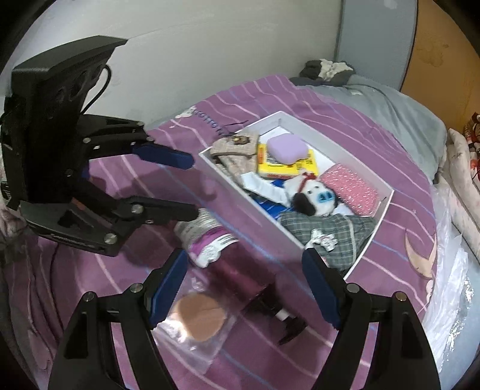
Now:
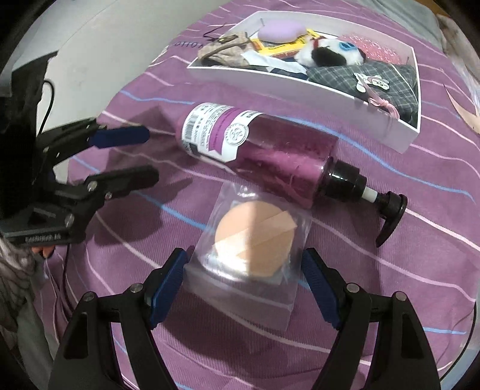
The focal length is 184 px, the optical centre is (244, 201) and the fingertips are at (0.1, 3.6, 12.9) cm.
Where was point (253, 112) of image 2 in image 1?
[228, 239]
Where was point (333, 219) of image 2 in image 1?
[255, 320]
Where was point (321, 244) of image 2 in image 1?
[242, 332]
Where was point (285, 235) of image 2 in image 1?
[217, 321]
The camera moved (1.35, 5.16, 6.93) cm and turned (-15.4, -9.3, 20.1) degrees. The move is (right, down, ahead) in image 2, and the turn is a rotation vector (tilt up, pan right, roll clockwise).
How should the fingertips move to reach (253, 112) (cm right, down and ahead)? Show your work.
In image 1: (228, 239)
Lens distortion: too large to triangulate
Depth ~ 12.2 cm
Right of the camera ~ 0.7 cm
Down from the camera ~ -6.5 cm
Offset = (right, down, depth) - fingertips = (0.7, -6.5, 12.2) - (0.1, 3.6, 12.9) = (0.6, -10.1, -0.7) cm
Is that point where the fingertips would close? no
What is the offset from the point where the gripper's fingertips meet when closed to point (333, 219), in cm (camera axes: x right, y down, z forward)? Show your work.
In image 1: (255, 320)
Lens distortion: too large to triangulate
Depth ~ 11.6 cm
Right of the camera ~ 6.1 cm
Down from the camera ~ 1.2 cm
Offset = (right, down, depth) - fingertips = (6.1, 1.2, 11.6) - (0.1, 3.6, 12.9) = (6.0, -2.4, -1.3) cm
Is that point where the fingertips would close? no
